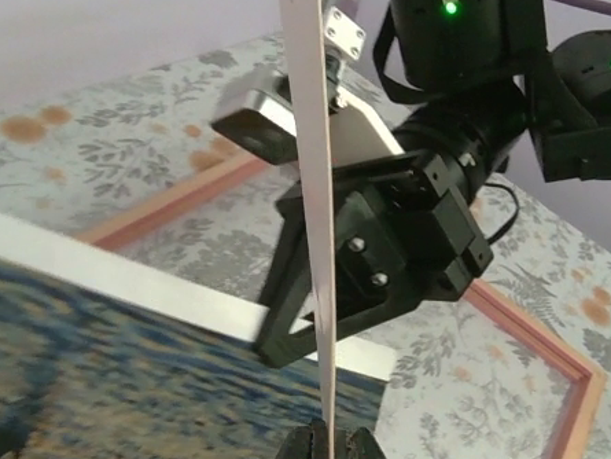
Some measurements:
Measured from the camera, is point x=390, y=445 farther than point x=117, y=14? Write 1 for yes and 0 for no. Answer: 0
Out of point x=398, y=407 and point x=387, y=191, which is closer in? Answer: point x=387, y=191
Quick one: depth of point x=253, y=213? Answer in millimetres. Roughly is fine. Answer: about 611 mm
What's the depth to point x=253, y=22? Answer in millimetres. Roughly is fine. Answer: about 846 mm
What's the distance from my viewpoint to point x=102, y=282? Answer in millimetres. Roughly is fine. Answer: about 231 mm
